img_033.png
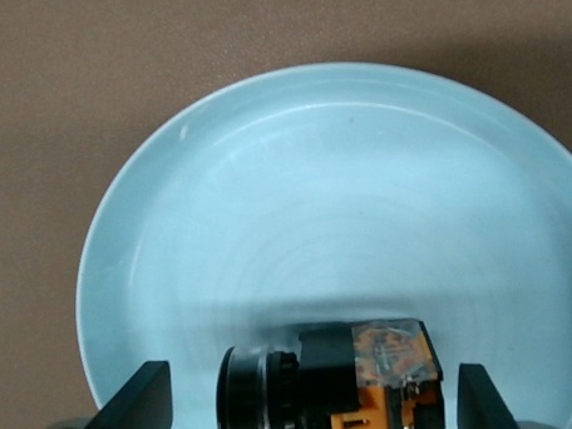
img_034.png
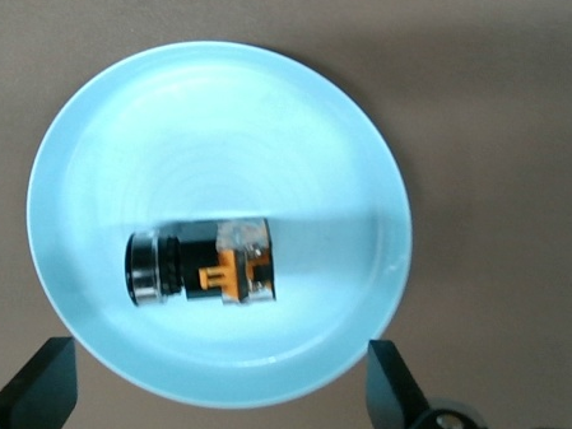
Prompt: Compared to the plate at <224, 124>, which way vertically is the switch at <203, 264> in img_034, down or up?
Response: down

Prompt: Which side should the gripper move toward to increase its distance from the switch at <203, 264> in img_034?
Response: right

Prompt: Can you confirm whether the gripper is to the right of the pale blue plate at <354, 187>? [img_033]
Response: no

